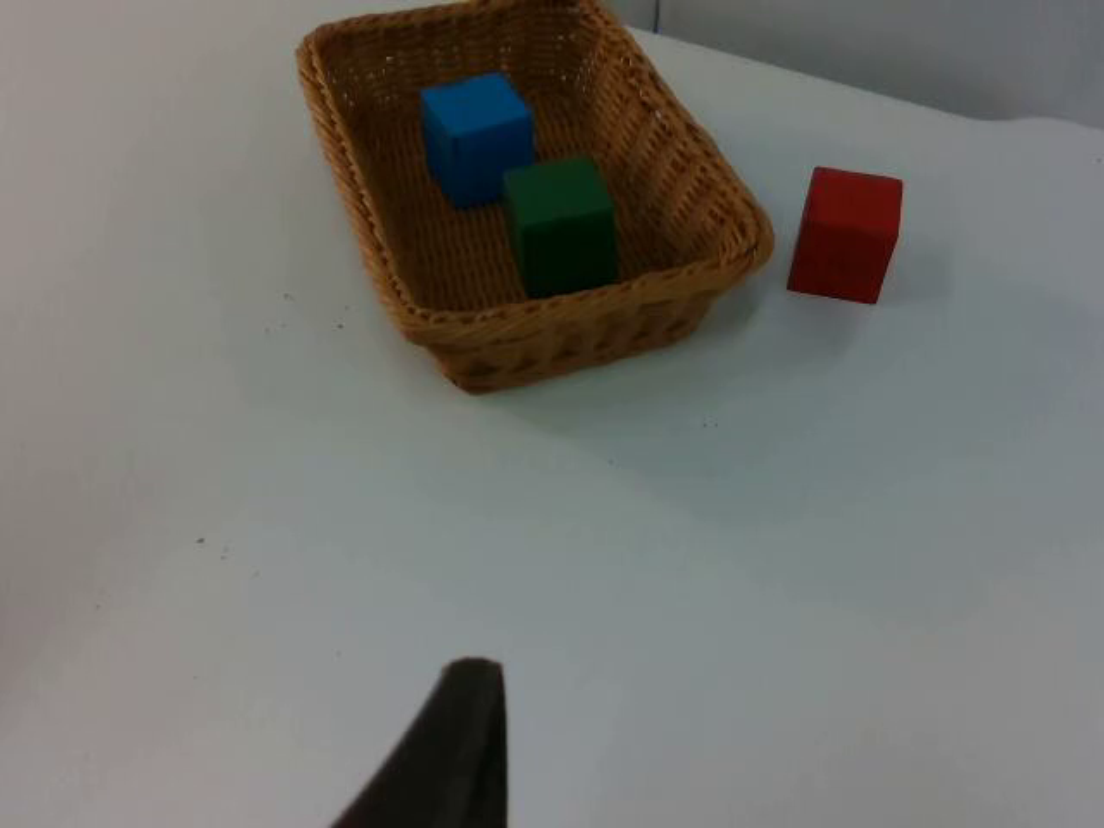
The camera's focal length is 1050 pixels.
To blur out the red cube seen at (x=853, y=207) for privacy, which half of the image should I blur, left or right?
Right.

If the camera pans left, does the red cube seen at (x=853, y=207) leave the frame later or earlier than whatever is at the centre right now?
Earlier.

